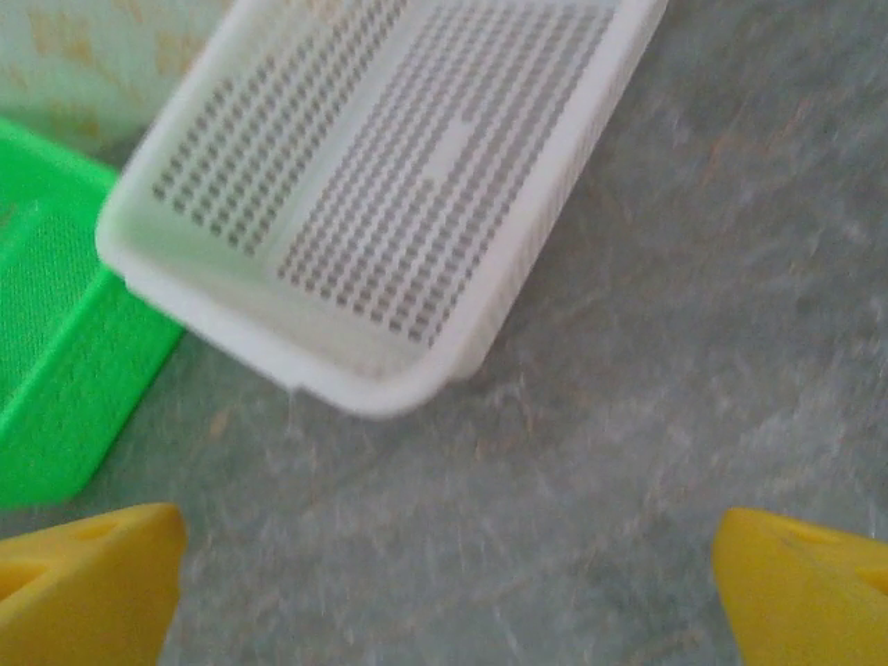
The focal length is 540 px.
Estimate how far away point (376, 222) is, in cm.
37.0
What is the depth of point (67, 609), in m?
0.07
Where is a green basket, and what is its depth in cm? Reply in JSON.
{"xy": [85, 347], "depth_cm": 33.5}
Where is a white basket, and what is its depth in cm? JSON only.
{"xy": [340, 200], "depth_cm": 39.4}
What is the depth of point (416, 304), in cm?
33.4
